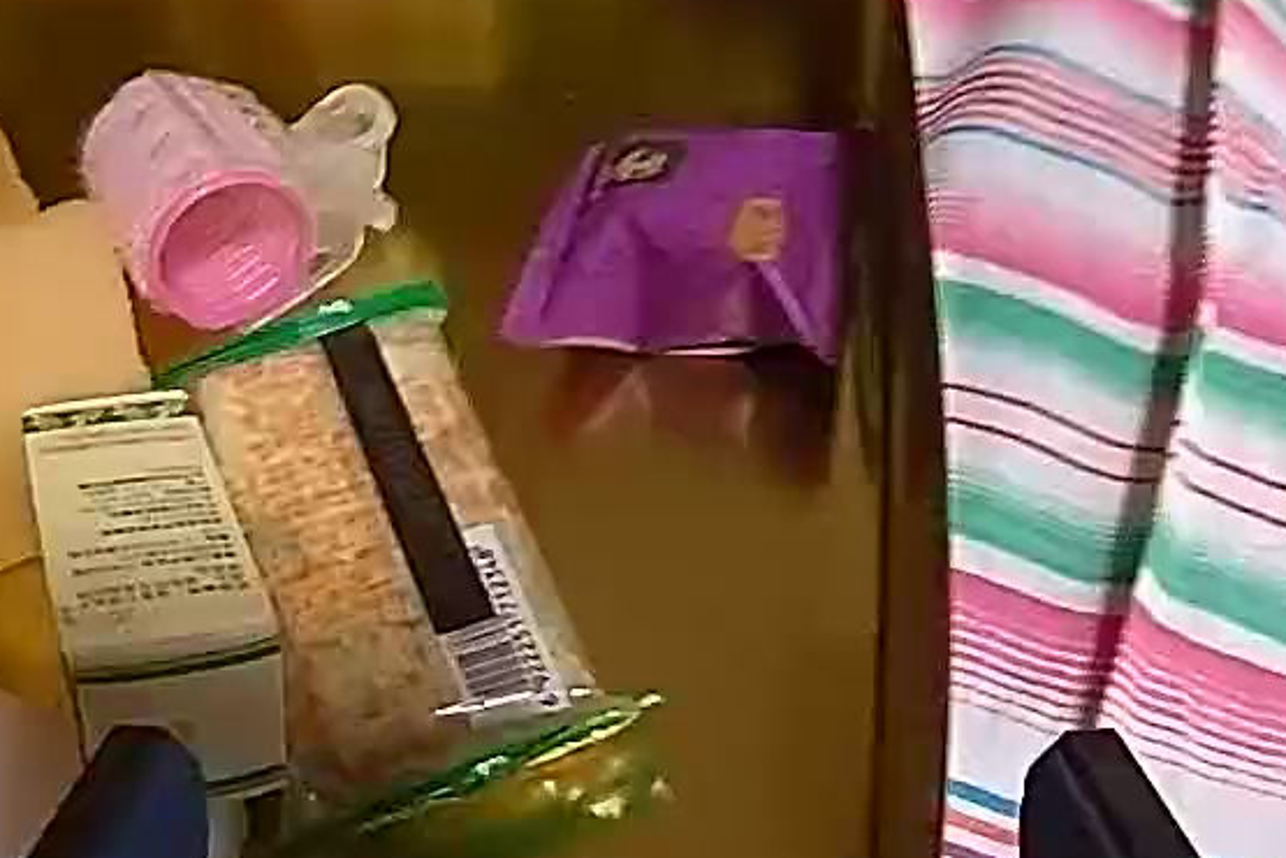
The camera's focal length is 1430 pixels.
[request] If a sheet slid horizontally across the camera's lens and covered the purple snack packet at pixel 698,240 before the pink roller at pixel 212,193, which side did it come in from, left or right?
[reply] right
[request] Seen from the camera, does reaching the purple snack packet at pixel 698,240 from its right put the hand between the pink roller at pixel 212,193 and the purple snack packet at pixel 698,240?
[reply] no
